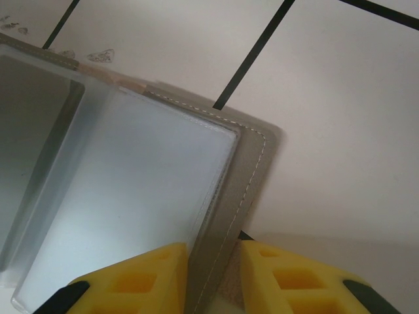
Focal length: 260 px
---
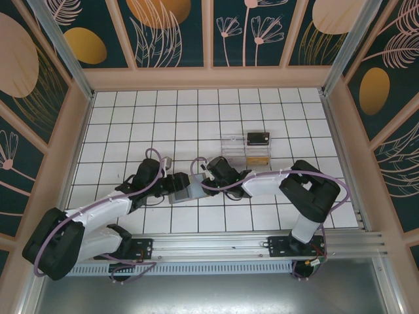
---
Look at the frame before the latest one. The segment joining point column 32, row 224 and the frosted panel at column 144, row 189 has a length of two inches.
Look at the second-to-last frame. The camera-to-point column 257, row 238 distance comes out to four inches.
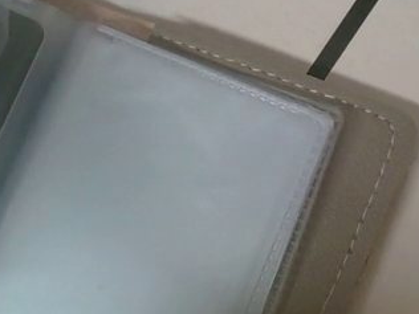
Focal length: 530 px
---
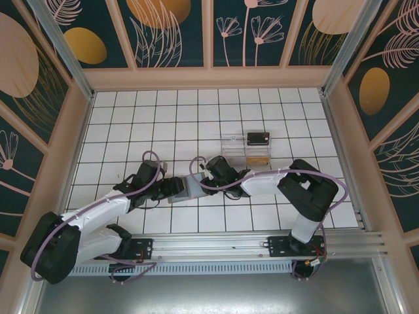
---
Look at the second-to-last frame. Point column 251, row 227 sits four inches from the camera.
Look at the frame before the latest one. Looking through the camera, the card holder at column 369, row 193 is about four inches away.
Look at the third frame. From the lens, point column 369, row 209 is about four inches away.
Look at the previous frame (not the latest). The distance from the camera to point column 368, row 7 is four inches.
